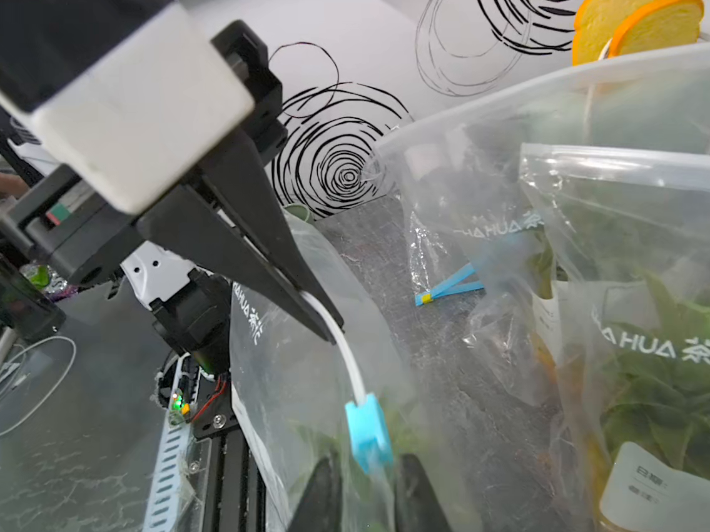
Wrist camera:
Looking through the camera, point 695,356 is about 7.1in away.
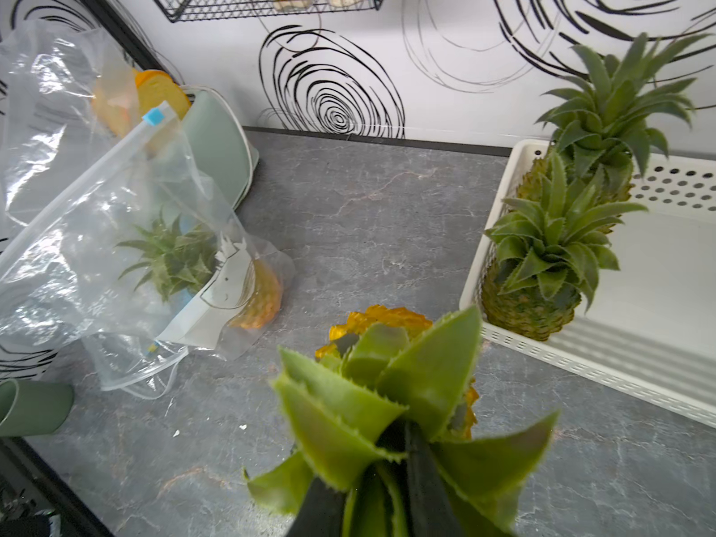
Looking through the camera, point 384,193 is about 21.2in away.
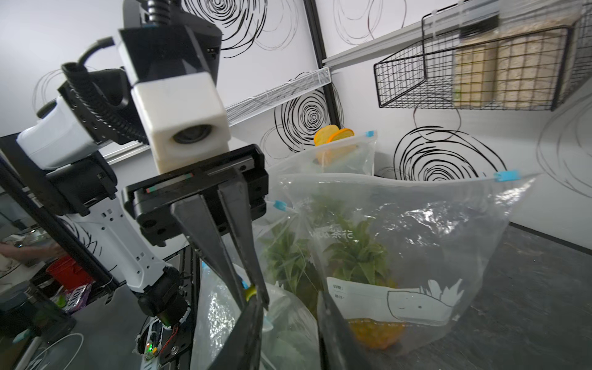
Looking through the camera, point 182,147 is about 3.8in away.
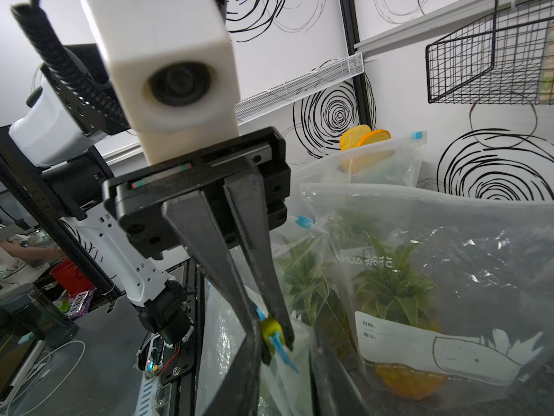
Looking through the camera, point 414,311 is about 9.3in away.
